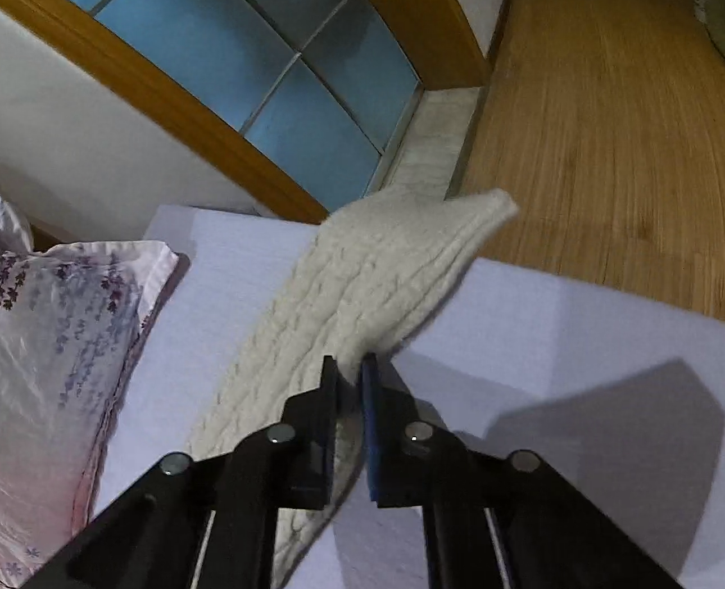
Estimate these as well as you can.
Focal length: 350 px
Operator: Where along the depth axis is the spot seen at (x=576, y=353), counting from the camera?
Robot: 10.2 cm
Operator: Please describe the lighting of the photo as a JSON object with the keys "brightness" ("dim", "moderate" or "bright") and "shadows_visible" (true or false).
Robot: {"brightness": "moderate", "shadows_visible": true}
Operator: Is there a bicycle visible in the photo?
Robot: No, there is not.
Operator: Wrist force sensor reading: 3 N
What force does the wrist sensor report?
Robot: The wrist sensor reports a force of 3 N.
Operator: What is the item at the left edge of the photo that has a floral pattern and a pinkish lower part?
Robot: It appears to be a pillow or cushion with a floral cover.
